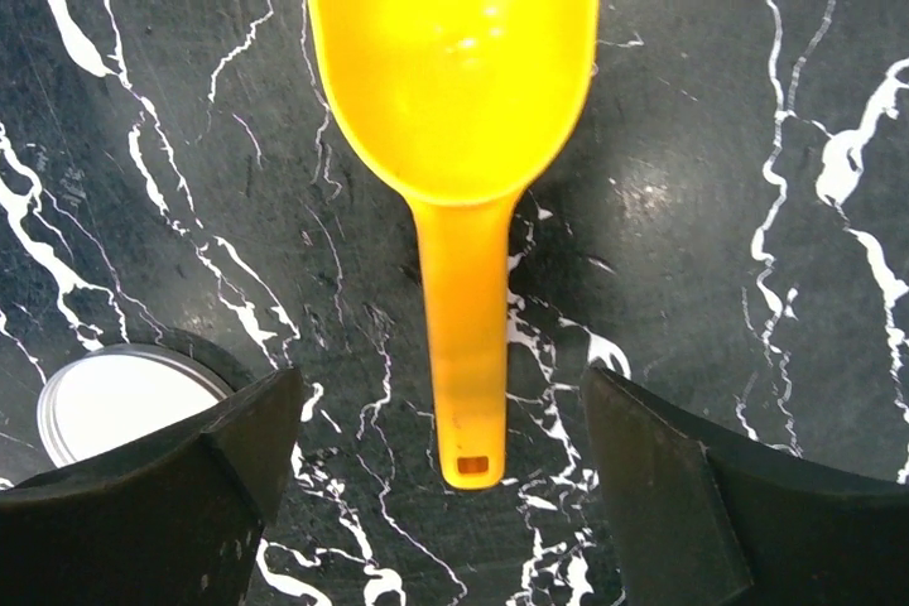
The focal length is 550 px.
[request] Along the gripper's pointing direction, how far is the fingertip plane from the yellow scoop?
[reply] 1.4 inches
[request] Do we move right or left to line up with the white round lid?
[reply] left
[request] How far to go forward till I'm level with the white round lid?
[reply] 1.1 inches
